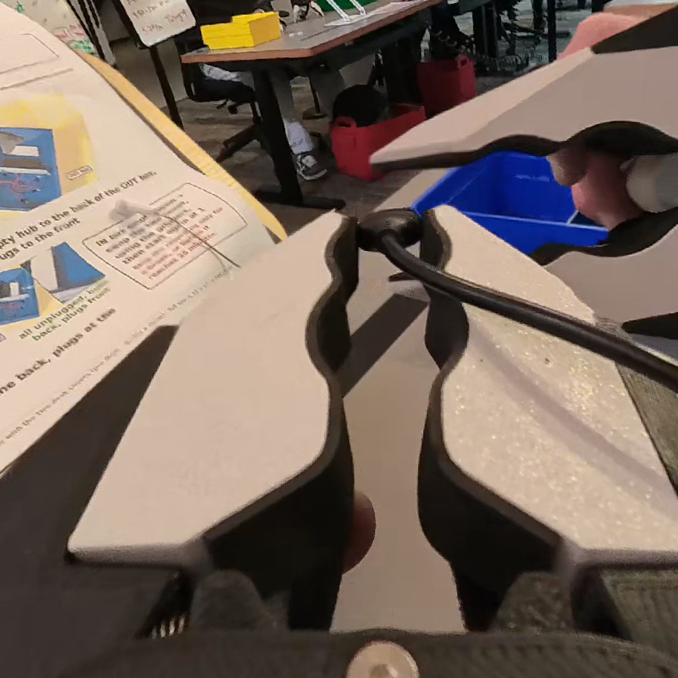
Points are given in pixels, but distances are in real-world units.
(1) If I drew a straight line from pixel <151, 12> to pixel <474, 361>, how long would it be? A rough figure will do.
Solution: 69 in.
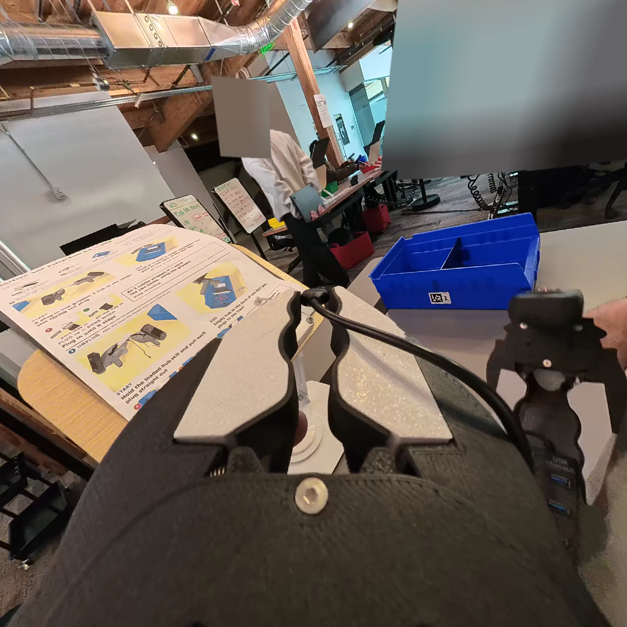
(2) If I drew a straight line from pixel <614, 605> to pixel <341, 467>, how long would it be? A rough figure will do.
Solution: 10 in.
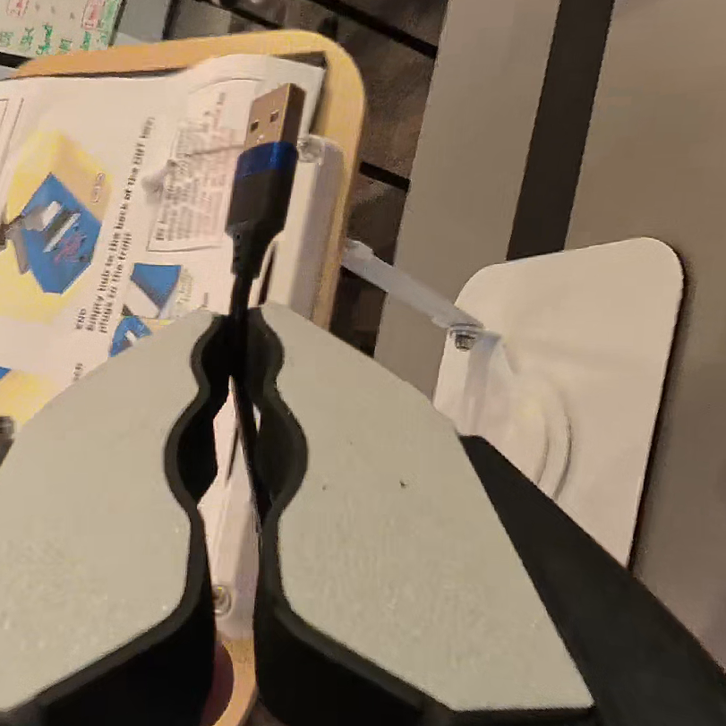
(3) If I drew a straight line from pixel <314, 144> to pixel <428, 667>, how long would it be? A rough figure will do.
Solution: 11 in.
